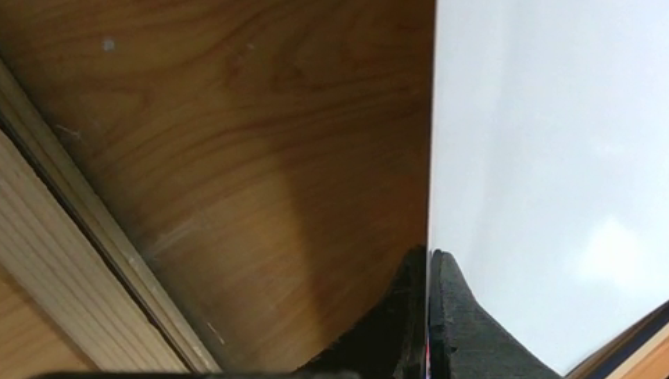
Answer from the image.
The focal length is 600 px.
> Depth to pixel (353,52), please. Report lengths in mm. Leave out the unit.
168
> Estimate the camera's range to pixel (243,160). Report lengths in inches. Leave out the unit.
6.6
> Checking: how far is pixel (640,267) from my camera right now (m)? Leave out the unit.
0.301
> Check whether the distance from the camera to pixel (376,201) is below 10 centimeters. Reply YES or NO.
NO
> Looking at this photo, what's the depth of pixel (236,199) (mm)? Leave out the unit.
173
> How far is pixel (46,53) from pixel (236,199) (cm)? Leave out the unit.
5.9
